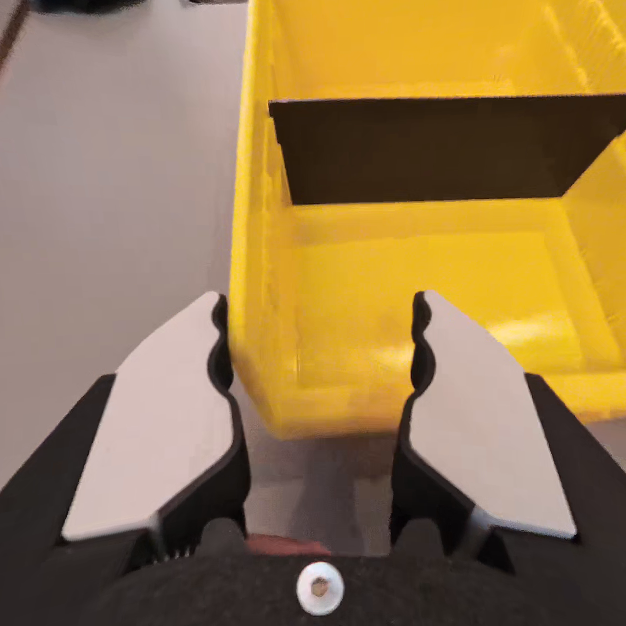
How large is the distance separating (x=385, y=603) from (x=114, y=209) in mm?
292

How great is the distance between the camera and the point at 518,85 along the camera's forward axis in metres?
0.297

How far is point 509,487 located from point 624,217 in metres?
0.215

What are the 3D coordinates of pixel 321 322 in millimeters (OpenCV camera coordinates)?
(6, 7, 225)

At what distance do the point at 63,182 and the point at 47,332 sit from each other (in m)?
0.122

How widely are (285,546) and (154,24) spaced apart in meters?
0.448

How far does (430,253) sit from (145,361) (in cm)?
19.6

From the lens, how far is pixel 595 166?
0.225 m

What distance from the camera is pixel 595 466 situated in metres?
0.066

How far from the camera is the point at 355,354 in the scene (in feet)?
0.710

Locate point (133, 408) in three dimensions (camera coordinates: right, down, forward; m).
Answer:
(-0.037, 0.020, 0.081)

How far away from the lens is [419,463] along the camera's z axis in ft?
0.221

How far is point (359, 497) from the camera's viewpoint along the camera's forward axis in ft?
0.608

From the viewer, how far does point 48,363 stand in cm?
22.5

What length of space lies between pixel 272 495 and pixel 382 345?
0.324 feet

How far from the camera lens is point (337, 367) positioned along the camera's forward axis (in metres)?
0.214

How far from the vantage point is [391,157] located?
0.726 feet

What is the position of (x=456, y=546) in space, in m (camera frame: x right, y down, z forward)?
(0.026, 0.041, 0.065)
